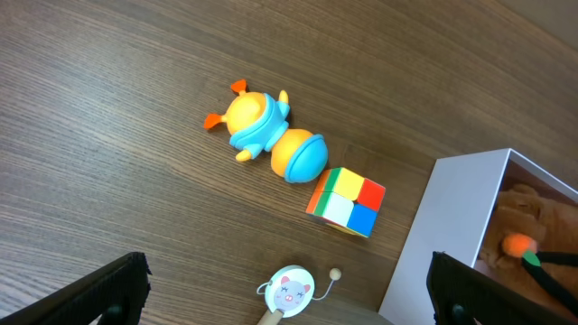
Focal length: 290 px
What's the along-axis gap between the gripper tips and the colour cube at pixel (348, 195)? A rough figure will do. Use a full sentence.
Moving straight along its axis, the tool tip reaches the level of the colour cube at pixel (348, 195) after 0.15m.
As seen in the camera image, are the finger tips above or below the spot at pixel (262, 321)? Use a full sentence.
The finger tips appear above the spot at pixel (262, 321) in the camera image.
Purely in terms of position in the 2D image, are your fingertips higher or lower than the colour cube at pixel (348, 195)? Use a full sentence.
The fingertips are lower in the 2D image.
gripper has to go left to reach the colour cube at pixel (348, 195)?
Nope.
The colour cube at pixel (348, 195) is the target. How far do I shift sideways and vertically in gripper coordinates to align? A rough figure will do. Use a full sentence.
The sideways and vertical offset from the gripper's axis to the colour cube at pixel (348, 195) is 0.05m to the right and 0.07m down.
